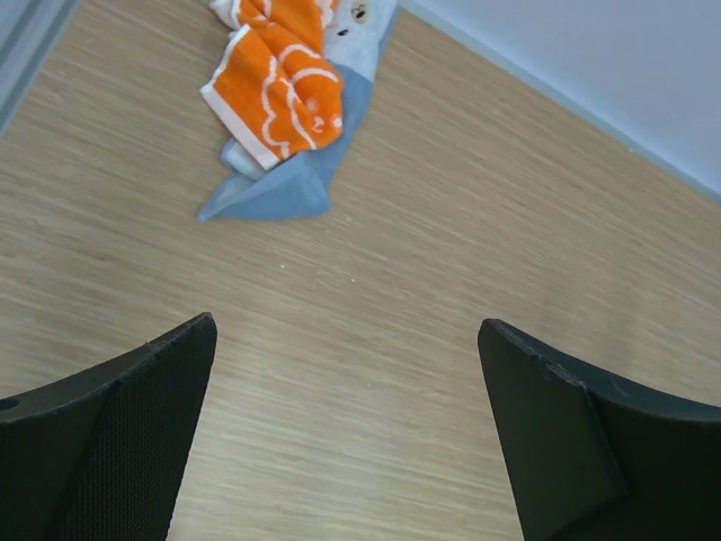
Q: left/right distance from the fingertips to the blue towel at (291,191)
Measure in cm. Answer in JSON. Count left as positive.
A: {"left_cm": 6.6}
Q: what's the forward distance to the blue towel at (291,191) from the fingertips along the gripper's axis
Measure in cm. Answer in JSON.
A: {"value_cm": 27.1}
